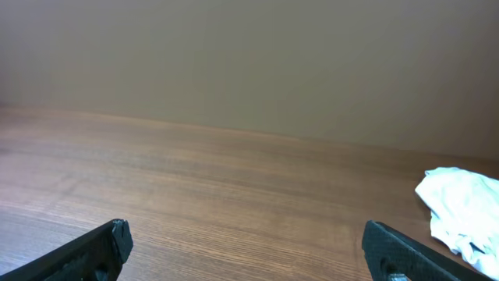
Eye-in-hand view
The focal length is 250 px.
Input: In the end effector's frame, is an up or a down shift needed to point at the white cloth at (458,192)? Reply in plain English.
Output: In the gripper's frame, pointing straight at the white cloth at (458,192) requires the gripper to move down.
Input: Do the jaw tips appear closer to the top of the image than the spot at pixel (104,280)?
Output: Yes.
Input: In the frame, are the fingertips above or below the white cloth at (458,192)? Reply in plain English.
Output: The fingertips appear below the white cloth at (458,192) in the frame.
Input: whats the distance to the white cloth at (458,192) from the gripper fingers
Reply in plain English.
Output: Measured at the fingertips, my distance to the white cloth at (458,192) is 0.417 metres.
